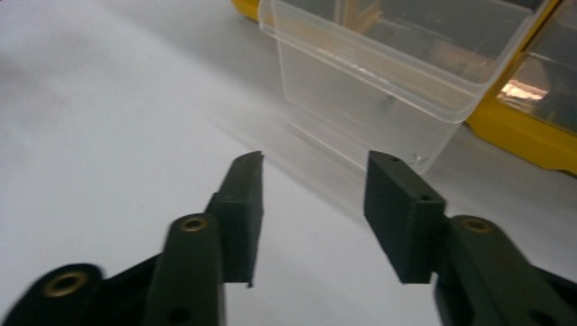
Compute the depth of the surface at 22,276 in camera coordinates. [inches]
Around 7.5 in.
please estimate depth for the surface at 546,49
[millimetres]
Around 169 mm.
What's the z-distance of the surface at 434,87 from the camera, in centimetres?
Around 12.3 cm.
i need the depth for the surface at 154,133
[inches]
Around 9.7 in.
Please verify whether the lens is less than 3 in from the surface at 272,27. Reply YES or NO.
NO.
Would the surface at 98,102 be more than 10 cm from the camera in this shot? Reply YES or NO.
YES.
